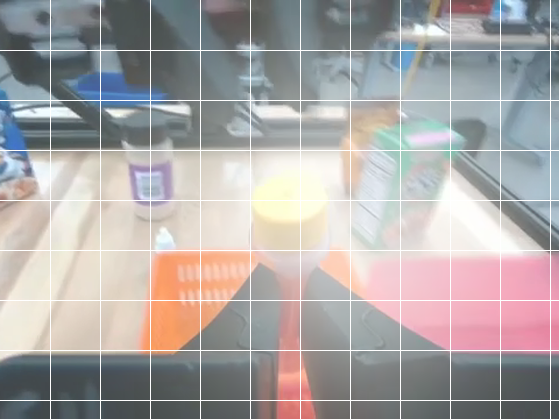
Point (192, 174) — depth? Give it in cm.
about 50.6 cm
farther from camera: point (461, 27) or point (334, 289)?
point (461, 27)
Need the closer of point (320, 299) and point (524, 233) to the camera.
point (320, 299)
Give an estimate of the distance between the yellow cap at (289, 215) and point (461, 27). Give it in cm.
about 257.5 cm
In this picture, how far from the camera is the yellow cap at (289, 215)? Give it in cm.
about 7.9 cm
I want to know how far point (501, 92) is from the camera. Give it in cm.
about 362.1 cm
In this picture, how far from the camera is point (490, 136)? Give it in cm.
about 287.6 cm
